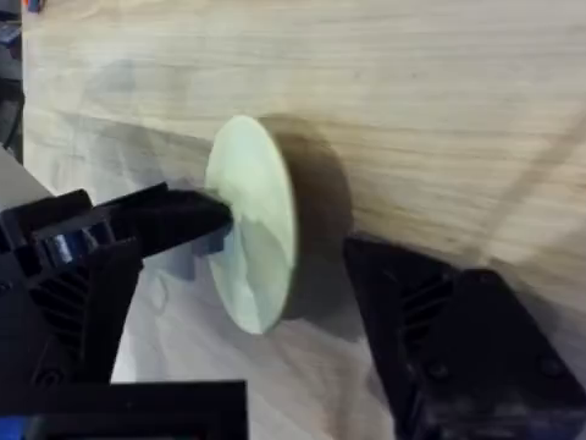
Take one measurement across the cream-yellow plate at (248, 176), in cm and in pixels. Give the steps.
Physical size: about 10.8 cm
Edge pixels: (246, 117), (259, 333)
Apparent size = sqrt((259 - 246)^2 + (333 - 117)^2) = 216 px
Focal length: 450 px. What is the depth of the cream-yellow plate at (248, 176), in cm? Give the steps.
Depth = focal length * physical size / apparent size = 450 * 10.8 / 216 = 22.5 cm
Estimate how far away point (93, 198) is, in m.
0.441
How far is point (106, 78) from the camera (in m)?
0.401
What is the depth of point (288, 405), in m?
0.251
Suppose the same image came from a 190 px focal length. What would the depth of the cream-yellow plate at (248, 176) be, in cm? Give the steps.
Depth = focal length * physical size / apparent size = 190 * 10.8 / 216 = 9.5 cm
